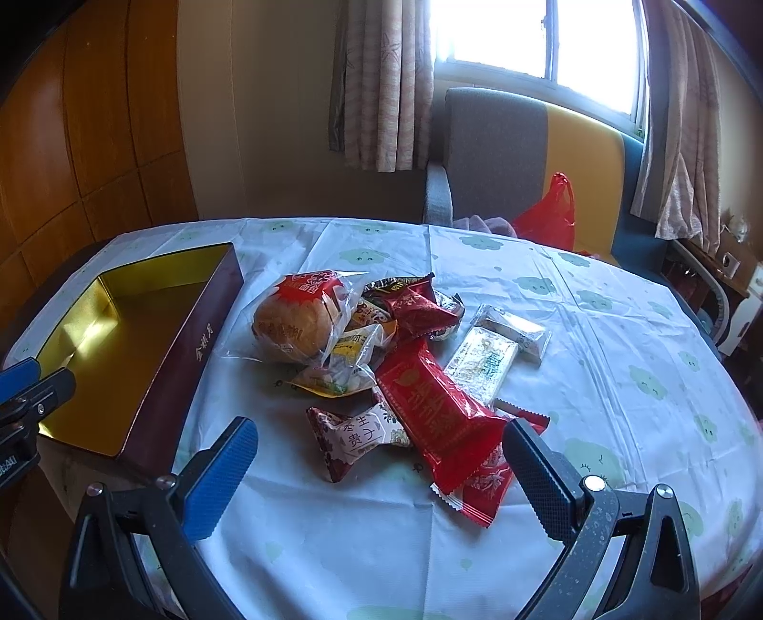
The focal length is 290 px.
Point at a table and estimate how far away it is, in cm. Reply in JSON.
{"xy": [596, 334], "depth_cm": 29.0}
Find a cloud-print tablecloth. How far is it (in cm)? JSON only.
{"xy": [334, 549], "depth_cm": 14.0}
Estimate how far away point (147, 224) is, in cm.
113.6
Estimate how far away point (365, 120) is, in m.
0.865
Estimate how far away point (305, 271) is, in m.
0.366
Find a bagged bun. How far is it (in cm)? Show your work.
Position in the image: (295, 325)
Edges: (273, 350), (336, 274)
Apparent size = sqrt((336 - 273)**2 + (350 - 274)**2) = 99 px
True size ~ 7.8 cm
Distance from the camera = focal length * true size / apparent size = 290 * 7.8 / 99 = 22.8 cm
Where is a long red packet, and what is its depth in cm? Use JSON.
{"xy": [443, 429], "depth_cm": 18.3}
